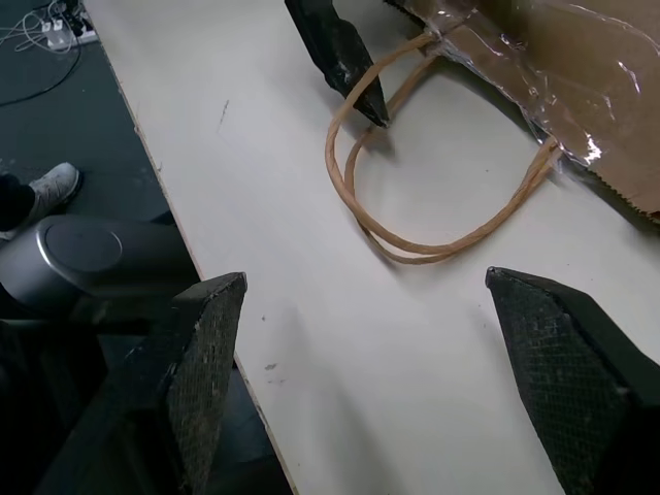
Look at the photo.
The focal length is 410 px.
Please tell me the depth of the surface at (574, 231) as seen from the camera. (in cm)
15.2 cm from the camera.
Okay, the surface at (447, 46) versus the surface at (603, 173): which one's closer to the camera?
The surface at (603, 173) is closest.
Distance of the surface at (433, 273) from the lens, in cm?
15.2 cm, roughly.
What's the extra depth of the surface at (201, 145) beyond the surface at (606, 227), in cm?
About 4.6 cm.
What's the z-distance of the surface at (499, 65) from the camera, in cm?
17.0 cm from the camera.
